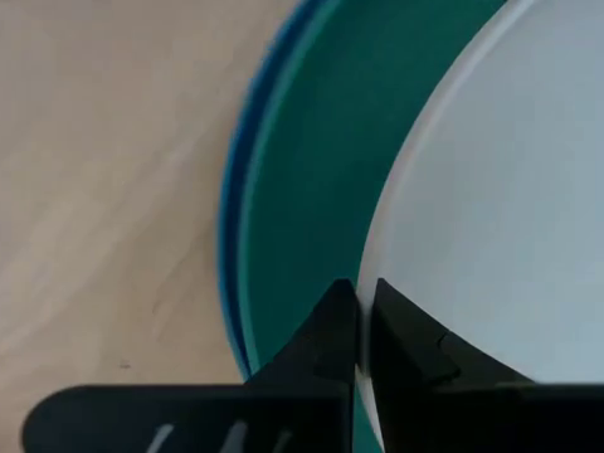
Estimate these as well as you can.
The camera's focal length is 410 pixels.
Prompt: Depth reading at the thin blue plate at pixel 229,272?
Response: Close to 143 mm.

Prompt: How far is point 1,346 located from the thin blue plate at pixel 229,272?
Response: Roughly 81 mm.

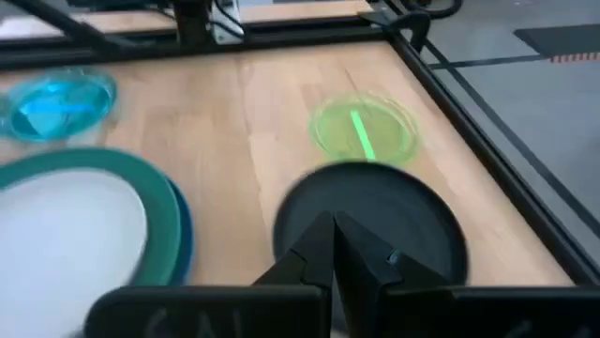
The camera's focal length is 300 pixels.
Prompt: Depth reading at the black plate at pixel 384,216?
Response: Close to 337 mm.

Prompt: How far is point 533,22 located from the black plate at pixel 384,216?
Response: Roughly 3343 mm.

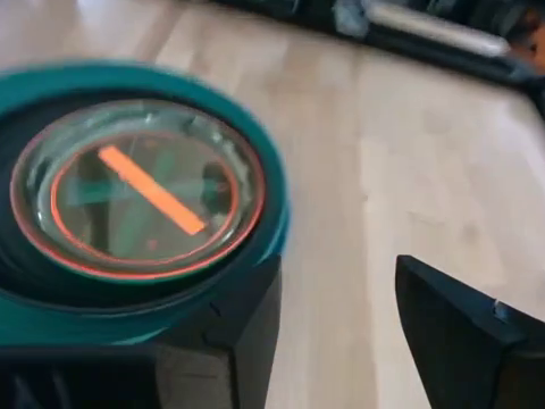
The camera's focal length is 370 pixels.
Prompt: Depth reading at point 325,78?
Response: Close to 465 mm.

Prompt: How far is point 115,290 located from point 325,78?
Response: Roughly 364 mm.

